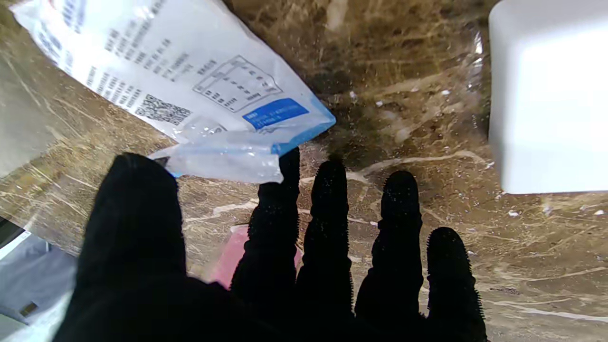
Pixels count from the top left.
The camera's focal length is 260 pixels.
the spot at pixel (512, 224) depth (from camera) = 14.7 centimetres
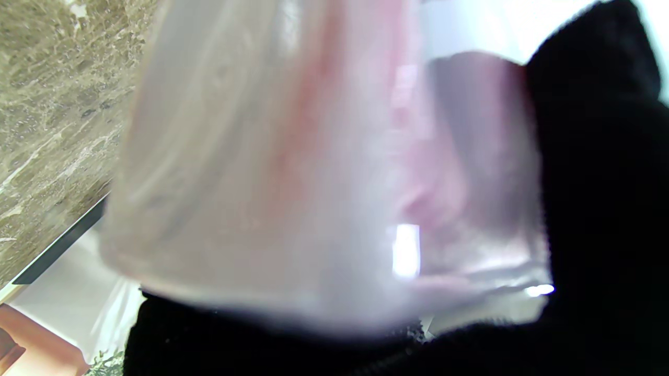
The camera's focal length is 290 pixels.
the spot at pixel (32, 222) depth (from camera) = 29.7 centimetres
